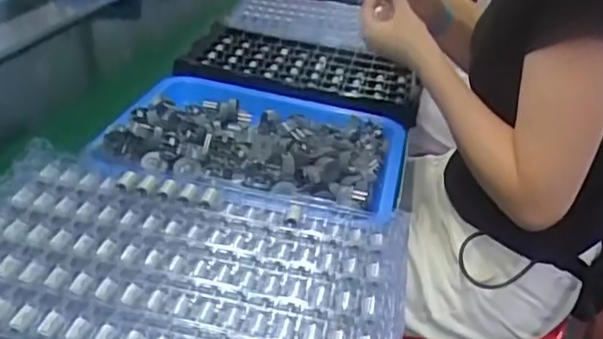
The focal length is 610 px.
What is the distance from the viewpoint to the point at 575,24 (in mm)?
714

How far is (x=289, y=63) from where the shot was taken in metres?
0.945

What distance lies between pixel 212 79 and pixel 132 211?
0.342 metres

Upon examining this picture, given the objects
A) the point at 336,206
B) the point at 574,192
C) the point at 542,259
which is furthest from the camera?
the point at 542,259

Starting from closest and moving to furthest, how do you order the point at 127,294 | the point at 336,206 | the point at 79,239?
the point at 127,294
the point at 79,239
the point at 336,206

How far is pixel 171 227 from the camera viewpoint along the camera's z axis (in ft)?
1.760

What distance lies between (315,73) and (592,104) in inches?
16.18

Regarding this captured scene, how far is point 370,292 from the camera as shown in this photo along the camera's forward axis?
48.7cm

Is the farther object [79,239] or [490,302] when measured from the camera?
[490,302]

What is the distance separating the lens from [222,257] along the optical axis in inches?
19.54

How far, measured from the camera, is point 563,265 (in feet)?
2.658

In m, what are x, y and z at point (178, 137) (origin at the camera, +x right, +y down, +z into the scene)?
(-0.131, -0.035, 0.650)

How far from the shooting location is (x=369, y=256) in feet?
1.717

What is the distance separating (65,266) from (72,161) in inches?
6.22

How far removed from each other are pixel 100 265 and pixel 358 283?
0.663 ft

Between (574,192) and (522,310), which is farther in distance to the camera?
(522,310)

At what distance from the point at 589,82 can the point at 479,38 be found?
14.4 centimetres

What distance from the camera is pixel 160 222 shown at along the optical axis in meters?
0.537

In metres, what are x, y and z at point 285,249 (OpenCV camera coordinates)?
(-0.014, 0.069, 0.527)

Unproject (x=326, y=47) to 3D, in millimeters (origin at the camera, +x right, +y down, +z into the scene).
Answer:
(44, -210, 1052)

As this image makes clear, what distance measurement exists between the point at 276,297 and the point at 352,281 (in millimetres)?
67

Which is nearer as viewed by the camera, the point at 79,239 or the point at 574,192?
the point at 79,239

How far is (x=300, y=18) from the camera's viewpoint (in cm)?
117.2
